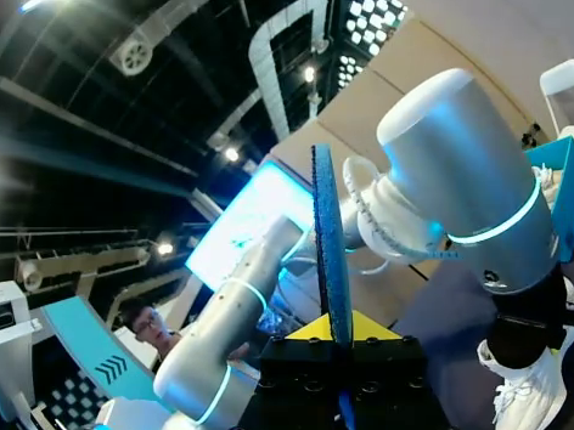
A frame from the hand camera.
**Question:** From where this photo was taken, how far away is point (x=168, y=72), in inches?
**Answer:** 148.2 inches or so.

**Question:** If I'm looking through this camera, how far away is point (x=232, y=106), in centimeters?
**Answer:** Point (x=232, y=106) sits about 546.1 centimeters away.

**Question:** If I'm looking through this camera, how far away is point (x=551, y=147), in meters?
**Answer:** Approximately 0.387 meters.

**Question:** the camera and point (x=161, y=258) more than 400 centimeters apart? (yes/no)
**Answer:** yes

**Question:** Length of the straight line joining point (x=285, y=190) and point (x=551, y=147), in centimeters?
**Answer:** About 167.9 centimeters apart.

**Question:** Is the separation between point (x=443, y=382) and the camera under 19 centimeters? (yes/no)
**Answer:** no

